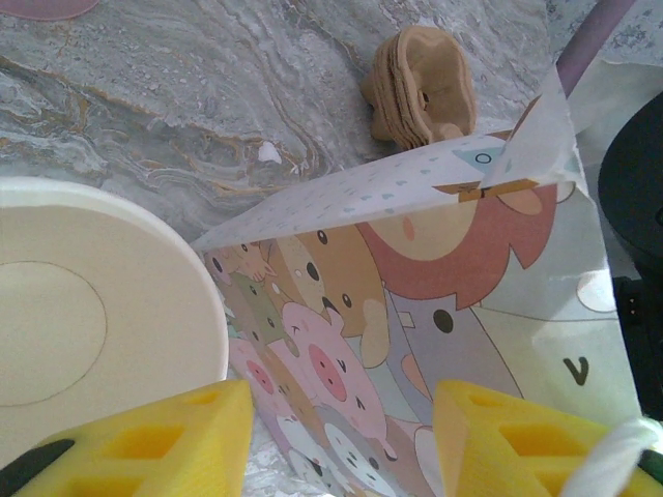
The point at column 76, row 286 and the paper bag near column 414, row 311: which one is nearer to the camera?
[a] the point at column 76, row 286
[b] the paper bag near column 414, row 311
b
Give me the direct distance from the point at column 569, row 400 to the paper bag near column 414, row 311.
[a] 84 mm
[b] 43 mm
b
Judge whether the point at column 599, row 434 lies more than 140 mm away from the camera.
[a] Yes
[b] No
b
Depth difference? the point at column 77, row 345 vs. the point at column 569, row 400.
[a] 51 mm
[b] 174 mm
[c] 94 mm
c
